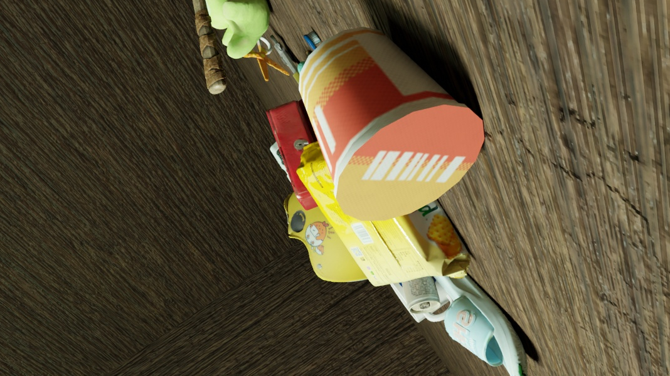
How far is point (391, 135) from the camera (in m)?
0.41
